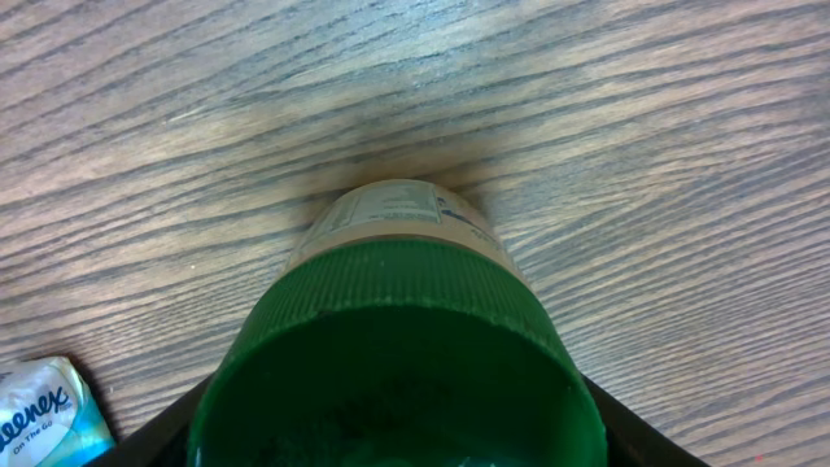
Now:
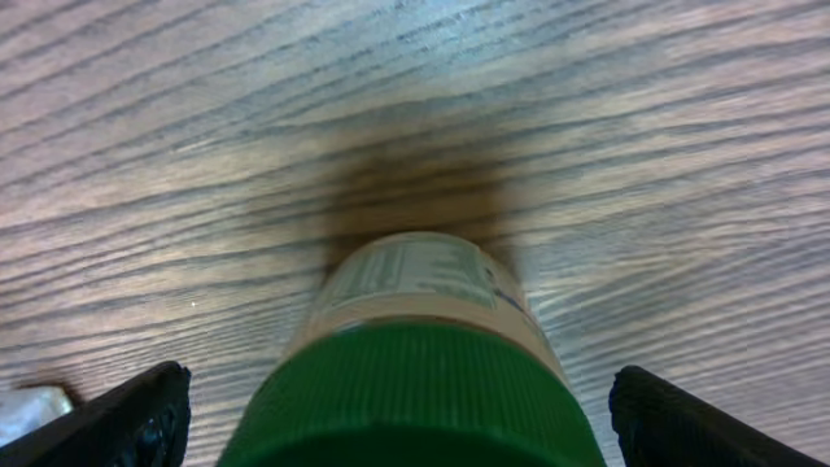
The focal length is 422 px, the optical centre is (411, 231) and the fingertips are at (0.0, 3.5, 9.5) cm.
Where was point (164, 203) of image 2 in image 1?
[160, 170]
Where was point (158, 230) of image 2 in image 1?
[156, 197]
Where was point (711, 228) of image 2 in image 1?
[659, 166]
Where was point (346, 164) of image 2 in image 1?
[329, 123]
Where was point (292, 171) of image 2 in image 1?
[279, 134]
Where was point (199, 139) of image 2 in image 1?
[190, 108]
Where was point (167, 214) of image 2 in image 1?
[164, 181]
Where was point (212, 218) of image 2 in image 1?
[206, 183]
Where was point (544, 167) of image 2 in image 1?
[509, 118]
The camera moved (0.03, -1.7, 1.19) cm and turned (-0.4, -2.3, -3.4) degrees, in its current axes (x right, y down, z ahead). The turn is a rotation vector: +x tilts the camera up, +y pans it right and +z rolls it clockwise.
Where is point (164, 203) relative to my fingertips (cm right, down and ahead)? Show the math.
In image 1: (160, 170)
Lens distortion: small
Corrected for the turn = (160, 170) rotated by (0.4, 2.3, 3.4) degrees = (186, 154)
Shift in y = 154 - 203 = -49 px
Pixels from centre = 154 - 231 = -77 px
Depth = (focal length × move down - pixels from centre × move ahead) / shift = (422 × (-1.7) - (-77) × 1.19) / (-49) = (-717.4 - (-91.63)) / (-49) = -625.77 / (-49) = 12.8 cm
Right of the camera = (x - centre x) × depth / focal length = (164 - 411) × 12.8 / 422 = -7.5 cm
Down from the camera = (y - centre y) × depth / focal length = (203 - 231) × 12.8 / 422 = -0.8 cm
From the fingertips = (right, down, depth) - fingertips = (-7.5, -0.8, 12.8) - (0.0, 3.5, 9.5) = (-7.5, -4.3, 3.3) cm
If I closed now, would that point be between the fingertips? no
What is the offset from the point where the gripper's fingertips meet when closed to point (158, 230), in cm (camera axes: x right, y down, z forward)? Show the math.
In image 1: (156, 197)
Lens distortion: small
Corrected for the turn = (156, 197) rotated by (0.4, 2.3, 3.4) degrees = (181, 181)
Shift in y = 181 - 230 = -49 px
Pixels from centre = 181 - 231 = -50 px
Depth = (focal length × move down - pixels from centre × move ahead) / shift = (422 × (-1.7) - (-50) × 1.19) / (-49) = (-717.4 - (-59.5)) / (-49) = -657.9 / (-49) = 13.4 cm
Right of the camera = (x - centre x) × depth / focal length = (158 - 411) × 13.4 / 422 = -8.0 cm
Down from the camera = (y - centre y) × depth / focal length = (230 - 231) × 13.4 / 422 = 0.0 cm
From the fingertips = (right, down, depth) - fingertips = (-8.0, 0.0, 13.4) - (0.0, 3.5, 9.5) = (-8.0, -3.5, 3.9) cm
If I closed now, would that point be between the fingertips? no
